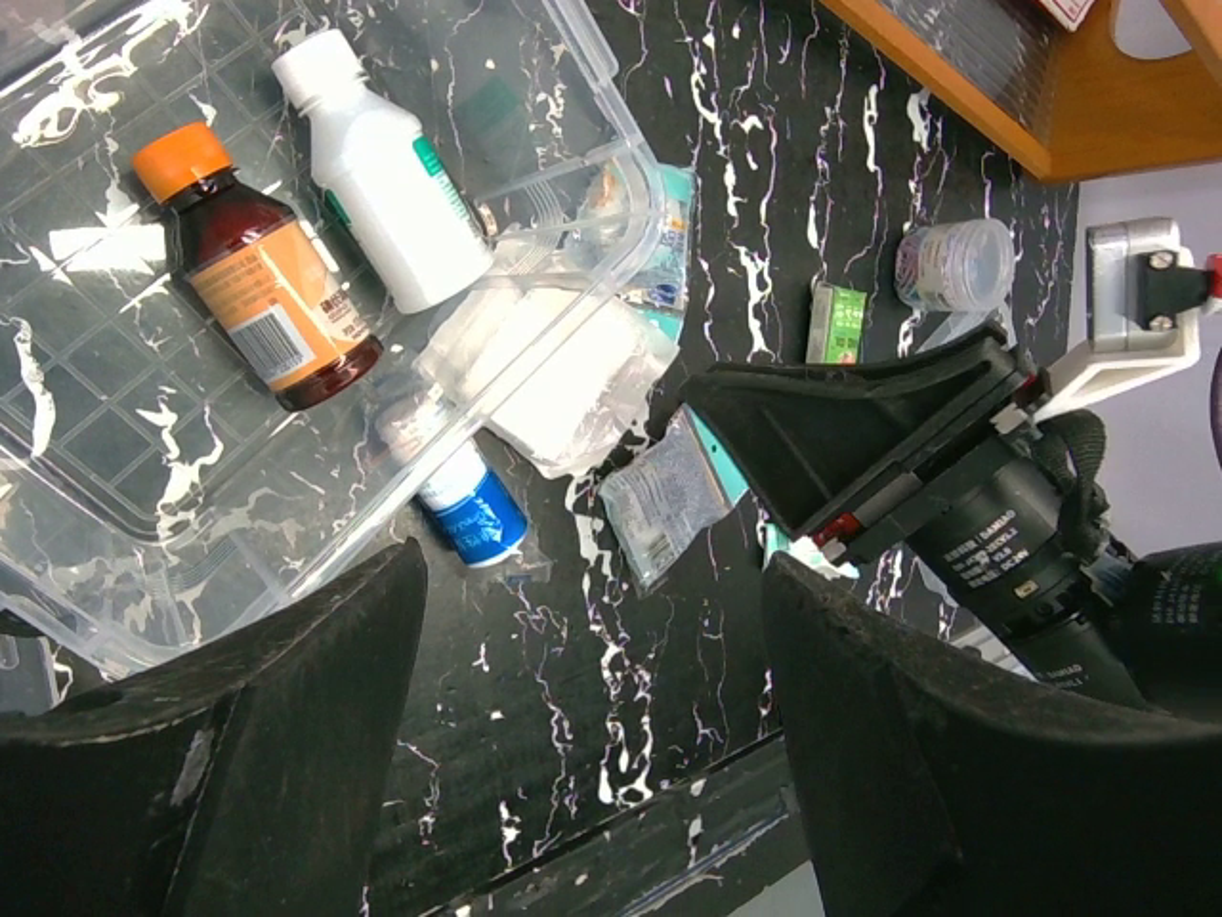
Does the width of the white bottle exceed 87 millimetres? True or false? False.
How long is the orange cap in reality? In mm, please. Tell me briefly. Maybe 28 millimetres.
Tell me the distance from the viewpoint to the white bottle. In mm, please. Tell me briefly. Estimated at 270 millimetres.
